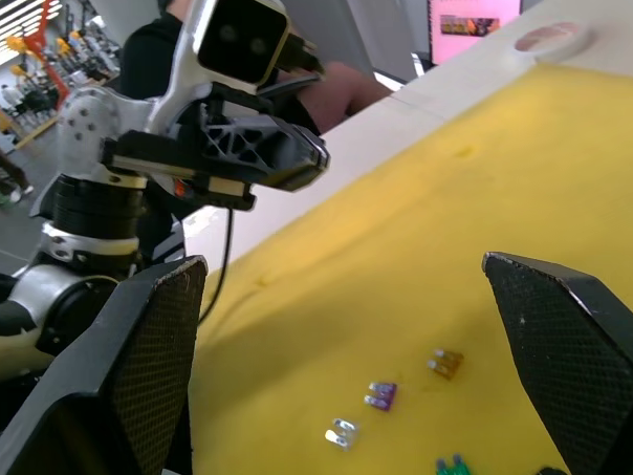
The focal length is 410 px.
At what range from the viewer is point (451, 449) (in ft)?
0.79

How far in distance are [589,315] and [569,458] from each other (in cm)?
2.7

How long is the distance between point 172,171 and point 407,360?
205 mm

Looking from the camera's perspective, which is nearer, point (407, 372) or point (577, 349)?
point (577, 349)

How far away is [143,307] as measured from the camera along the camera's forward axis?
0.07 meters

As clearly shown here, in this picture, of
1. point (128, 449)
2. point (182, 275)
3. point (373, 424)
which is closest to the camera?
point (128, 449)

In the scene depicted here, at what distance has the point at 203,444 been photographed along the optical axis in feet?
1.06

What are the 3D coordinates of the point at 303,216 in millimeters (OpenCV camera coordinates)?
(-16, -26, 512)

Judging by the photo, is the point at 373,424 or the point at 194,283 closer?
the point at 194,283

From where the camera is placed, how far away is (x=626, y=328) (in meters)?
0.07

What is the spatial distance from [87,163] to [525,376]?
28.7 cm

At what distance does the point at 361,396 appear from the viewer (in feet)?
0.95

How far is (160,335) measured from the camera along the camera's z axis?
0.07 meters

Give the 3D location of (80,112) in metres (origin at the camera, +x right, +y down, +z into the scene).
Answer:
(-0.154, -0.081, 0.262)

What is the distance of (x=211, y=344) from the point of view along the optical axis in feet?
1.32

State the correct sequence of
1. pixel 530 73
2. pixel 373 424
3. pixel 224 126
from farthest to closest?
pixel 530 73
pixel 373 424
pixel 224 126

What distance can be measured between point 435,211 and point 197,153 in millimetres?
278

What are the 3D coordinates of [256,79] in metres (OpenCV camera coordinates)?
(-0.033, -0.087, 0.224)

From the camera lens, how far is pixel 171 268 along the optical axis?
86 mm

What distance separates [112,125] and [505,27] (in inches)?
27.96

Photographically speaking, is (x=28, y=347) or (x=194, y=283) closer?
(x=194, y=283)

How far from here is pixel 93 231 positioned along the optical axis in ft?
0.97

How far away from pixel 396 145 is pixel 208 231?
291 millimetres
